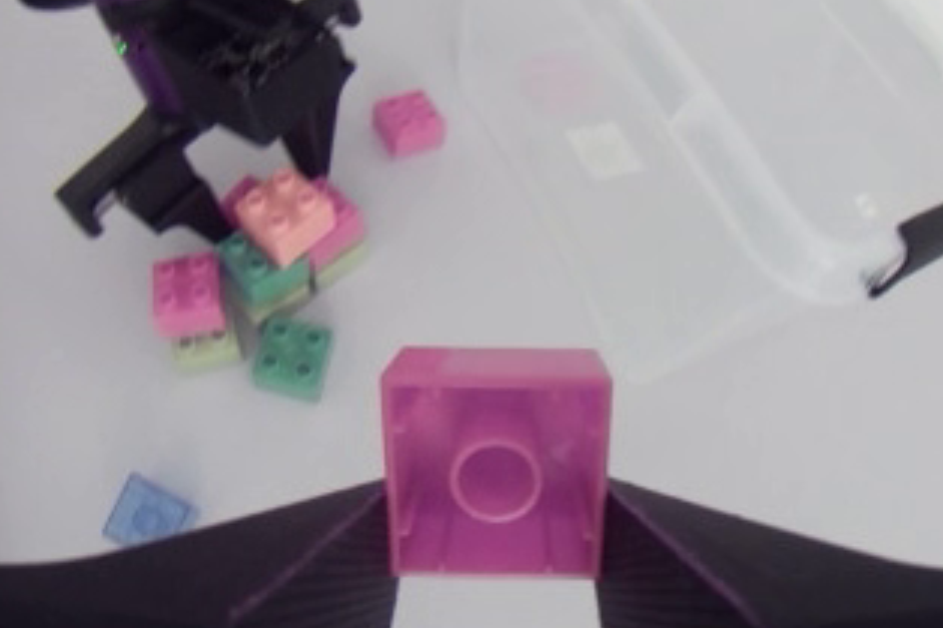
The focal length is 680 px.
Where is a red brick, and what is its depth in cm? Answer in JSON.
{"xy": [500, 461], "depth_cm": 9.7}
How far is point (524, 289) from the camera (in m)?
0.36
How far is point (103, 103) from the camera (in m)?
0.36
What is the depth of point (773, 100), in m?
0.37
